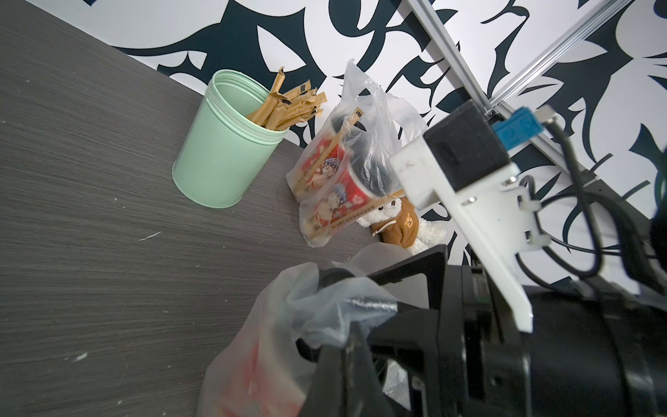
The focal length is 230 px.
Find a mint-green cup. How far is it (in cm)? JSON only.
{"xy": [228, 146], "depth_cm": 28.3}
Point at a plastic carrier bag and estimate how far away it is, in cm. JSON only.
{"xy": [362, 186], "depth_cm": 36.4}
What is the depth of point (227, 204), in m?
0.362
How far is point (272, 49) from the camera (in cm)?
49.6
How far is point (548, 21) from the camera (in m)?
0.602
